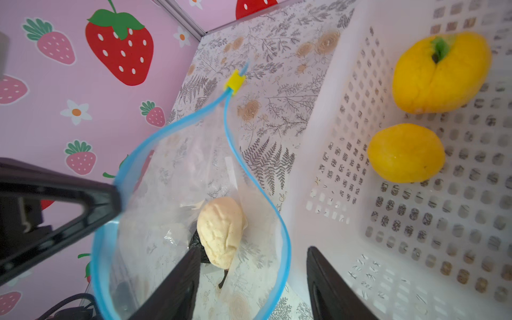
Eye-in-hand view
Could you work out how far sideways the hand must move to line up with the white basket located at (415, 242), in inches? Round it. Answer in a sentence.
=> To line the gripper up with the white basket located at (415, 242), it needs to move 6 in to the right.
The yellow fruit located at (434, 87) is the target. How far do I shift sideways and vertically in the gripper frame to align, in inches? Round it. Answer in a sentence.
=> The alignment correction needed for the yellow fruit located at (434, 87) in the gripper frame is 6 in to the right and 3 in up.
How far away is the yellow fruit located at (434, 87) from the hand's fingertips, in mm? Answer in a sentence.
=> The gap between the jaw tips and the yellow fruit located at (434, 87) is about 193 mm.
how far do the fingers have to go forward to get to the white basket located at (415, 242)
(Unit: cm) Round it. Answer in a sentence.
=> Counting only the direction the gripper points, the white basket located at (415, 242) is ahead of the jaw tips by 5 cm.
